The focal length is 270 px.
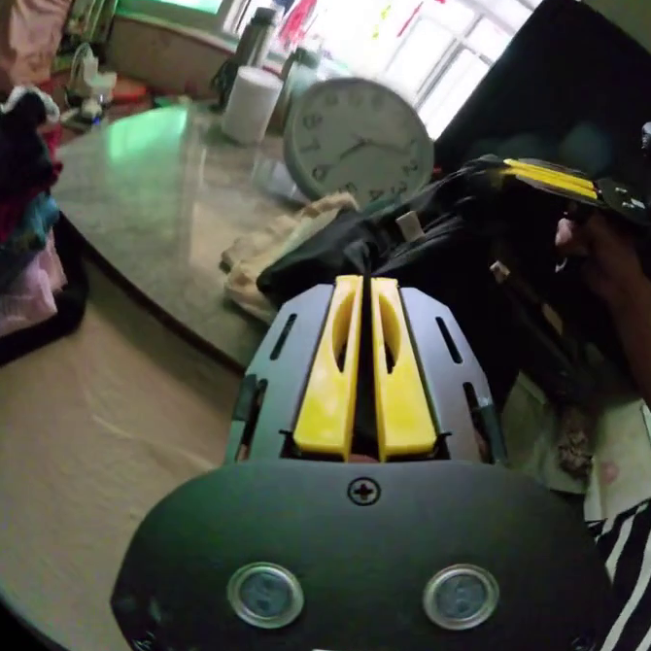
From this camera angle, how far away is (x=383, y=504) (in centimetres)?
4.8

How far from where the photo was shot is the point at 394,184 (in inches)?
18.03

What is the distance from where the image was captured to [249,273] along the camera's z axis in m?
0.314

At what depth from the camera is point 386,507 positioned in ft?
0.157

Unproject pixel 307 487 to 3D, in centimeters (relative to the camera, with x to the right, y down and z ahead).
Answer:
(-0.5, 3.4, 5.3)

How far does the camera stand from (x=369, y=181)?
17.57 inches

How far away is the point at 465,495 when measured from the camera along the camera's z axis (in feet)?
0.152

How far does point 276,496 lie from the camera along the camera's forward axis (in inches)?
2.04

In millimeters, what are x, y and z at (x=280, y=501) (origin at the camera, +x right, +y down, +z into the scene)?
(-10, 36, 51)

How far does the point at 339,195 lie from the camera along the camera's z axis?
415mm

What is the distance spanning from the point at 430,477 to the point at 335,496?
20 millimetres

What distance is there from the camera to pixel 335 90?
37.1 cm

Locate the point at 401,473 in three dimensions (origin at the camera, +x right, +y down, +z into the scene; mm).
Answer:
(15, 32, 52)
